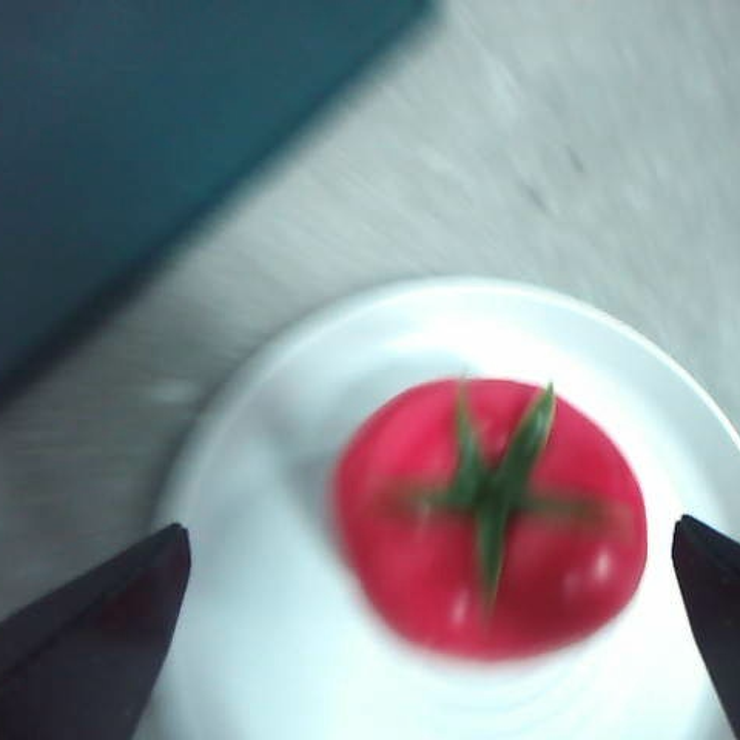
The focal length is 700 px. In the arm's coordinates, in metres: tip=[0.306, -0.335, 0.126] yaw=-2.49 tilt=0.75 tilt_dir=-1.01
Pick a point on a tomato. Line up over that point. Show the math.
Tomato: pixel (494, 518)
Spot straight below the gripper: (423, 568)
Error right in the picture ~ 0.016 m
Error up in the picture ~ 0.011 m
Picture right, in the arm's axes = (cos(yaw), sin(yaw)) = (cos(-2.49), sin(-2.49)) = (-0.795, -0.606)
Picture up, in the arm's axes = (-sin(yaw), cos(yaw)) = (0.606, -0.795)
Move = error right * picture right + error up * picture up = 0.016 * (-0.795, -0.606) + 0.011 * (0.606, -0.795) = (-0.006, -0.018) m
Goal = tip + move = (0.306, -0.335) + (-0.006, -0.018) = (0.300, -0.353) m
Length of the move = sqrt((-0.006)**2 + (-0.018)**2) = 0.019 m
Lined up before the move (within 0.02 m)? 0.019 < 0.02, so yes
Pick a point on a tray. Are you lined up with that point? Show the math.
Tray: pixel (100, 171)
Spot straight below the gripper: (423, 568)
Error right in the picture ~ -0.109 m
Error up in the picture ~ 0.136 m
Picture right, in the arm's axes = (cos(yaw), sin(yaw)) = (cos(-2.49), sin(-2.49)) = (-0.795, -0.606)
Picture up, in the arm's axes = (-sin(yaw), cos(yaw)) = (0.606, -0.795)
Move = error right * picture right + error up * picture up = -0.109 * (-0.795, -0.606) + 0.136 * (0.606, -0.795) = (0.169, -0.042) m
Goal = tip + move = (0.306, -0.335) + (0.169, -0.042) = (0.475, -0.377) m
Length of the move = sqrt(0.169**2 + (-0.042)**2) = 0.174 m
Lined up (within 0.02 m)? 0.174 >= 0.02, so no
